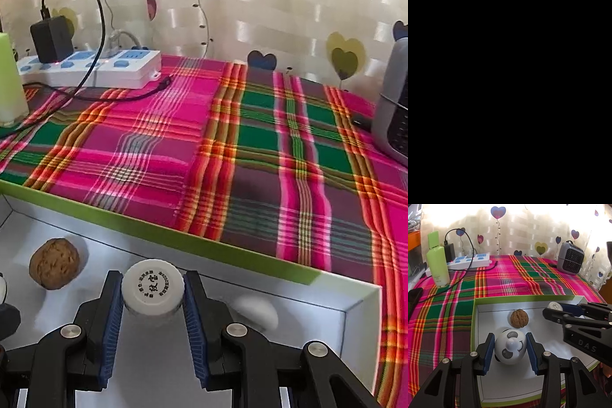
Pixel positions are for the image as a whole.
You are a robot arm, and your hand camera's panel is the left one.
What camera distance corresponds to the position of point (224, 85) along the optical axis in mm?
304

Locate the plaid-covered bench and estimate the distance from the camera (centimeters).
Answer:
(240, 162), 21.1 centimeters

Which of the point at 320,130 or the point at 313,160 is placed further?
the point at 320,130

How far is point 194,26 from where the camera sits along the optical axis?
1.141 ft

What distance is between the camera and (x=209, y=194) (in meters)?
0.187

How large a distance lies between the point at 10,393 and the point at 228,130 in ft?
0.791

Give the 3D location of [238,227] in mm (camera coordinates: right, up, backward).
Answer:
(22, -15, -172)

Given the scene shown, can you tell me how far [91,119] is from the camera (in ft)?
0.793

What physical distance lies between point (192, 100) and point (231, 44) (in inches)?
6.41

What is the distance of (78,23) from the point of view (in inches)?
14.58

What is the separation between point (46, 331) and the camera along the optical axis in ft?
0.380

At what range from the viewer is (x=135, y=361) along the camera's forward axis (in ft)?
0.374

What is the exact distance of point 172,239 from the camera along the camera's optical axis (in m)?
0.129

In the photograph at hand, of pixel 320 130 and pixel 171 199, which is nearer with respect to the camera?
pixel 171 199

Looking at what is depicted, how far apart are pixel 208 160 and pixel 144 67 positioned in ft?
0.515

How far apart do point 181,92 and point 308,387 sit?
290 millimetres

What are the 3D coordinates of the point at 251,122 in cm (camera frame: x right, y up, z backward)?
(4.8, 7.8, -25.3)

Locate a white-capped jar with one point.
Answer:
(152,287)

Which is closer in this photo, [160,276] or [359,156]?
[160,276]
